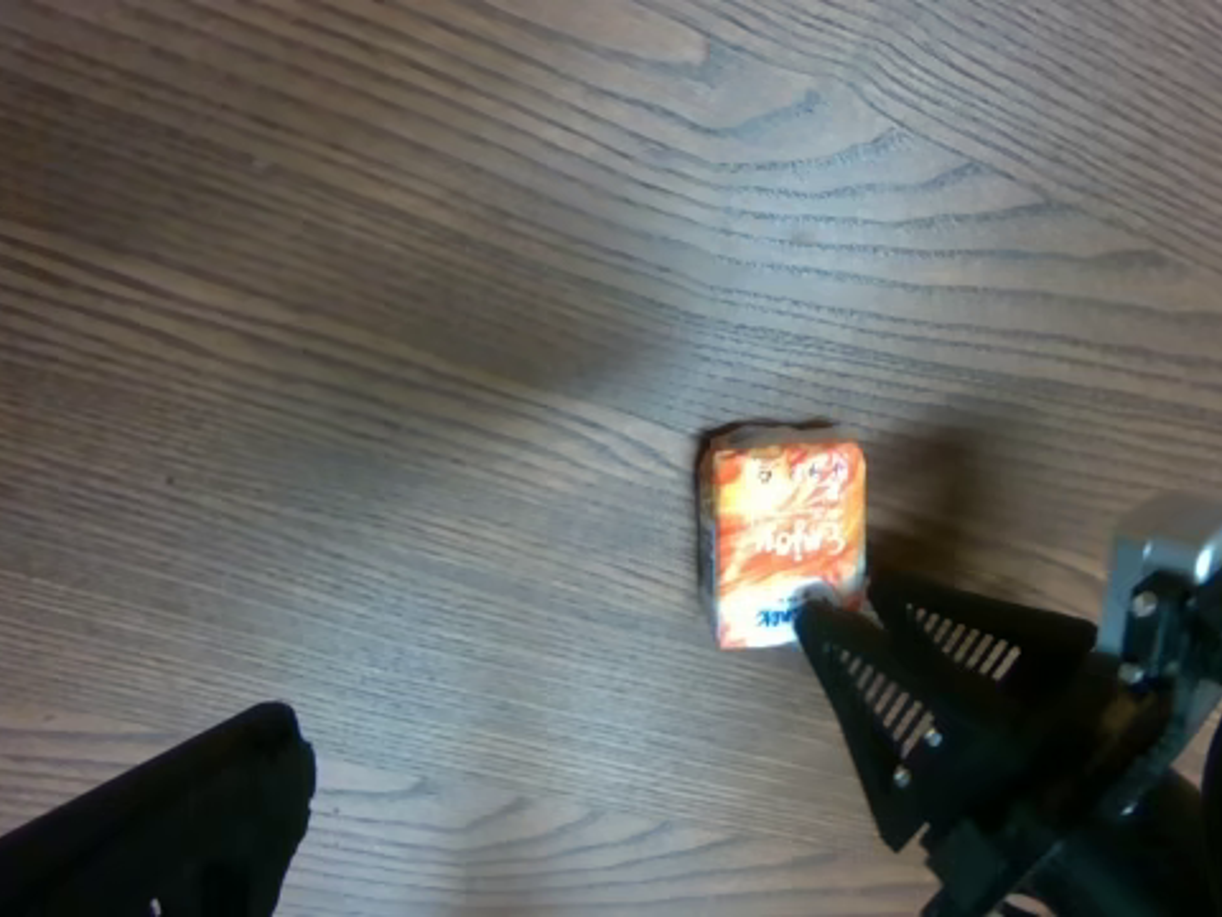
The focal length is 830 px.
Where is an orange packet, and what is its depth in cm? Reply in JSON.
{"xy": [780, 472], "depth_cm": 27.8}
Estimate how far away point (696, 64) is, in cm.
25.7
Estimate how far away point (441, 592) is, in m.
0.297
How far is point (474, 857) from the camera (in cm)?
33.6
